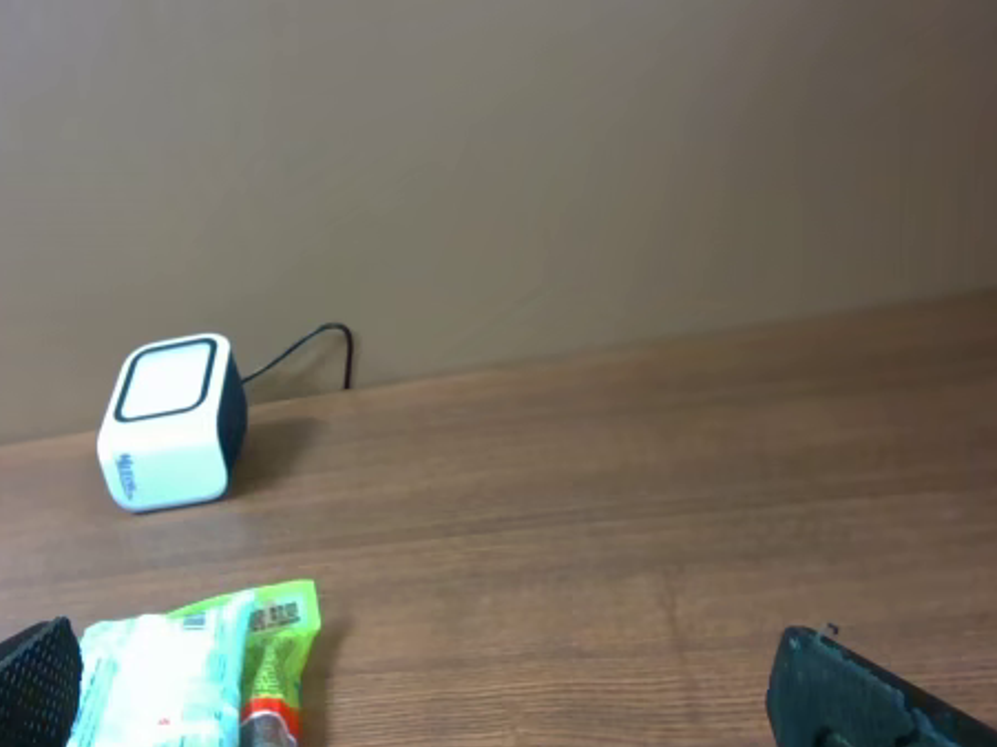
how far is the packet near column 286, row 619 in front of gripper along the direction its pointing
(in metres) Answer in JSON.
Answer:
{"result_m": 0.198}
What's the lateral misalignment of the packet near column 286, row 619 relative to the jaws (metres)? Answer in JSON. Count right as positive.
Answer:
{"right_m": -0.068}
